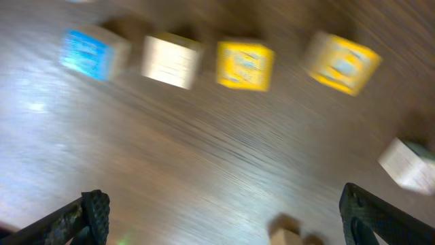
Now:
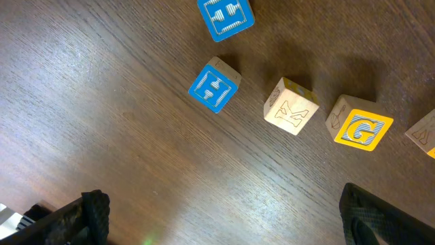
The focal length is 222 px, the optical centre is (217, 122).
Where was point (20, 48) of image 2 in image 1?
out of view
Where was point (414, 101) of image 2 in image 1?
[299, 30]
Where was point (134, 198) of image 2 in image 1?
hidden
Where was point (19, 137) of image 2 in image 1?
out of view
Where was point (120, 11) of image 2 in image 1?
out of view
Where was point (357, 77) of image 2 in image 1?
[237, 16]
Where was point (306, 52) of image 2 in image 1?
[180, 1]
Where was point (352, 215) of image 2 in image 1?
on the gripper
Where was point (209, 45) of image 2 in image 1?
[88, 16]
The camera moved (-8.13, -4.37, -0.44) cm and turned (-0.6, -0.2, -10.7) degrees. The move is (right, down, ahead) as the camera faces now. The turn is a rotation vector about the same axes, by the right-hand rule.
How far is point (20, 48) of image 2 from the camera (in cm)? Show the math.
Match in image 1: out of view, so can't triangulate
Depth ≈ 22.4 cm
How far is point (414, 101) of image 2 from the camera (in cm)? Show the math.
Match in image 1: (299, 30)
Lens distortion: small
Without the rotation = (299, 30) rotated by (0.6, 0.2, 10.7) degrees = (316, 44)
Disparity in x = 316 - 414 = -98 px
Pixels from centre = 316 - 217 = 99 px
Depth = (focal length * move right - pixels from centre * move ahead) / disparity = (222 * (-8.13) - 99 * (-0.44)) / (-98) = (-1804.86 - (-43.56)) / (-98) = -1761.3 / (-98) = 18.0 cm
